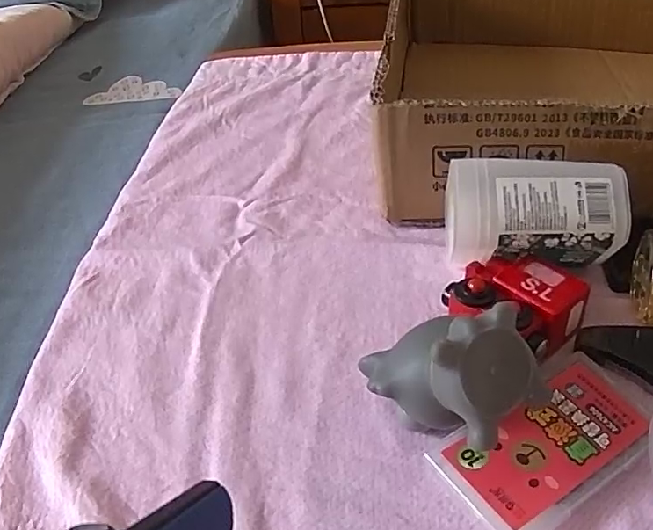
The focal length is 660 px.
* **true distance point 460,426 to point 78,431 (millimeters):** 171
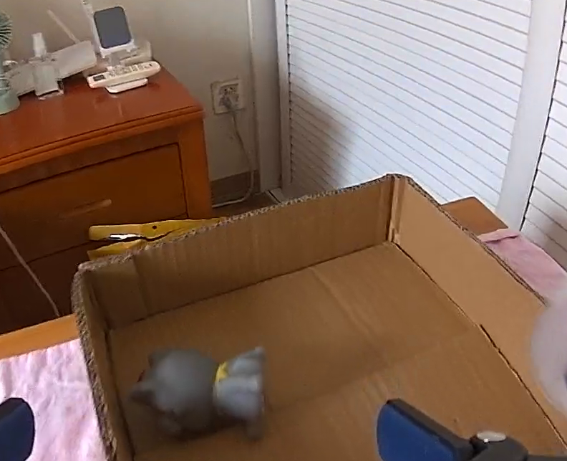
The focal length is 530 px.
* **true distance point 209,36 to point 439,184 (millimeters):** 663
